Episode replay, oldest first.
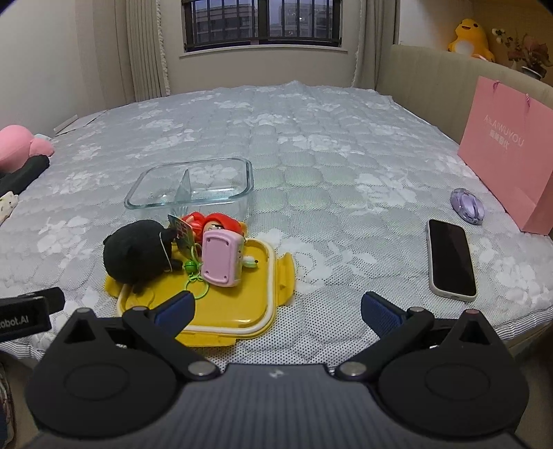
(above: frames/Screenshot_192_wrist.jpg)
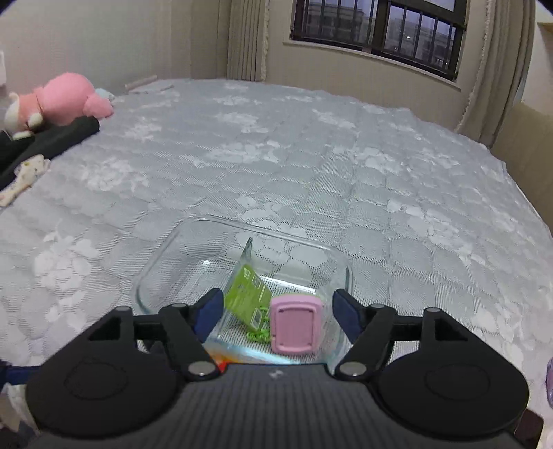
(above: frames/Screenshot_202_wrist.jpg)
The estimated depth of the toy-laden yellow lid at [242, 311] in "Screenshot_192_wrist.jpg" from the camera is 26.3 cm.
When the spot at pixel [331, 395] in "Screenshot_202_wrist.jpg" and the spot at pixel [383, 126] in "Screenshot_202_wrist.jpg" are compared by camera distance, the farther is the spot at pixel [383, 126] in "Screenshot_202_wrist.jpg".
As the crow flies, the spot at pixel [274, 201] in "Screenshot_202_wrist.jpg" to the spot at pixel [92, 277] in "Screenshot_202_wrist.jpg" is 29.5 cm.
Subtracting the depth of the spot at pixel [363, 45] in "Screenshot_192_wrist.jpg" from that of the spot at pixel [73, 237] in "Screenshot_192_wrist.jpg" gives -126.9 cm.
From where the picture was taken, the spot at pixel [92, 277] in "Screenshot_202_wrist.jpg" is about 26.7 cm away.
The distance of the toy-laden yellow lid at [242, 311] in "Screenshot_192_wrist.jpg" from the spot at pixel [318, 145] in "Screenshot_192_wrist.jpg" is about 46.6 cm.
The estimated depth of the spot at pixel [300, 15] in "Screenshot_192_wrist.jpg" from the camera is 164.3 cm.
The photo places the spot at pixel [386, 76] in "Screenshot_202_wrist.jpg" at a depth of 160.0 cm.
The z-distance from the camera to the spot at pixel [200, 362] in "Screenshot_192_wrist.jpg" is 5.8 cm.
